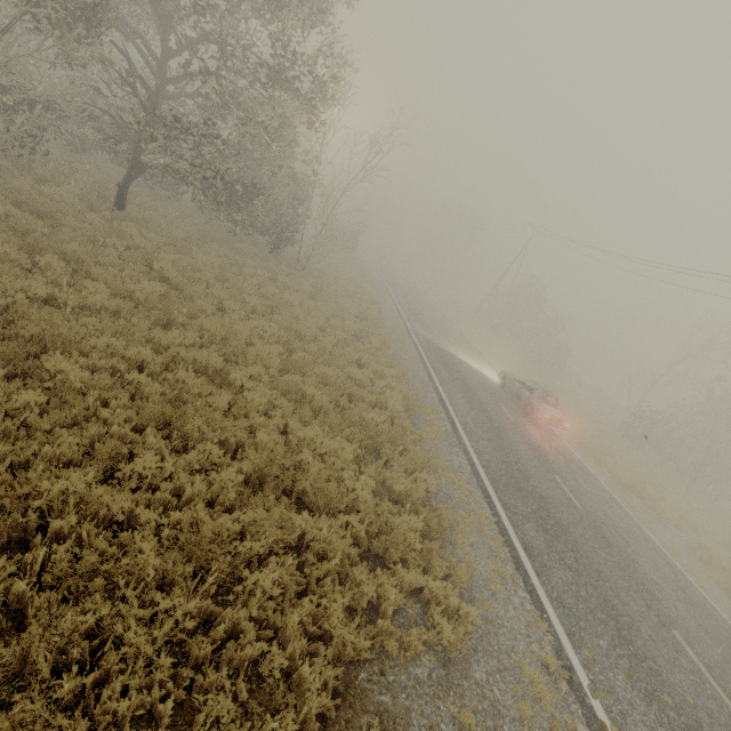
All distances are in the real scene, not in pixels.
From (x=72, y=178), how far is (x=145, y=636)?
16907 millimetres

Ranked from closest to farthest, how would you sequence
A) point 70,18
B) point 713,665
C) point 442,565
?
1. point 442,565
2. point 713,665
3. point 70,18

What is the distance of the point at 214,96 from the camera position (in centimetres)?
1170

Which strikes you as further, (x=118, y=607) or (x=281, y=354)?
(x=281, y=354)

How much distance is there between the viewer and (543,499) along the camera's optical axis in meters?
10.4

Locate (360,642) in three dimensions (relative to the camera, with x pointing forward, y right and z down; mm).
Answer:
(4449, -63, 3372)

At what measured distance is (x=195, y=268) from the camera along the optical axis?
12789 millimetres

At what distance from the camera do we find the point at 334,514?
6539 mm

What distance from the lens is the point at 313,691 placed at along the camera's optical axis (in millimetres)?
3955

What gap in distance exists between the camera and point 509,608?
21.4ft

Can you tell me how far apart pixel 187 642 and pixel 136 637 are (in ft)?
3.02

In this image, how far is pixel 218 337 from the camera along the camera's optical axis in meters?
9.36

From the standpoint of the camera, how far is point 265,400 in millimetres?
7914

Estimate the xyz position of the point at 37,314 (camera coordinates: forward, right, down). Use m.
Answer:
(6.36, -5.72, -0.88)

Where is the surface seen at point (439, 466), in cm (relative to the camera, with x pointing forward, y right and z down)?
(956, 193, 264)

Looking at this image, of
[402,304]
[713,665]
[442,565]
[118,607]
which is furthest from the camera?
[402,304]

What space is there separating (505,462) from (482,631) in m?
6.36

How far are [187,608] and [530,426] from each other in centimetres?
1549

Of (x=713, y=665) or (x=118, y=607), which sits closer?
(x=118, y=607)

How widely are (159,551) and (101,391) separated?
3.07m

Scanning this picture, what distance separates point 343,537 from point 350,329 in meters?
10.1

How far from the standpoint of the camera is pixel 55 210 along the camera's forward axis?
1118 centimetres

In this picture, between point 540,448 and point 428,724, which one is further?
point 540,448
